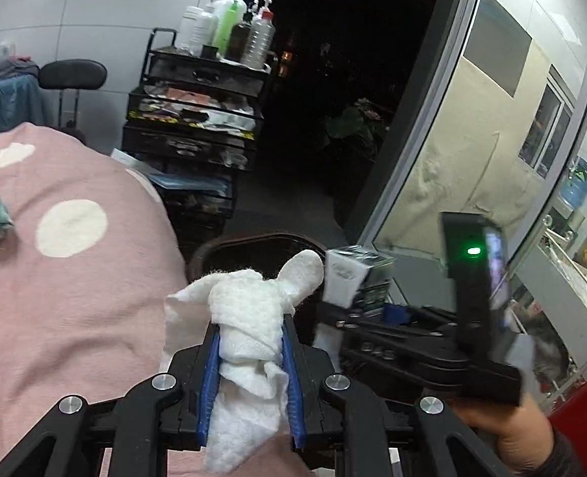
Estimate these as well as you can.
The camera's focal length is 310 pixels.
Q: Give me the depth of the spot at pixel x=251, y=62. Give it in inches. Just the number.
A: 30.0
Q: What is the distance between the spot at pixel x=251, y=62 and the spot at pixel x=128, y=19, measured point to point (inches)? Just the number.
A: 27.0
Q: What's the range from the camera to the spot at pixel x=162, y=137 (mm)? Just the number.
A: 670
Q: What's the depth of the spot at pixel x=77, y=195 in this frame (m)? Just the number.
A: 0.244
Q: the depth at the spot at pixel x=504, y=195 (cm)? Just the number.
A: 189.9
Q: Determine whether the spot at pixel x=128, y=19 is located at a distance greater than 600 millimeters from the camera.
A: yes
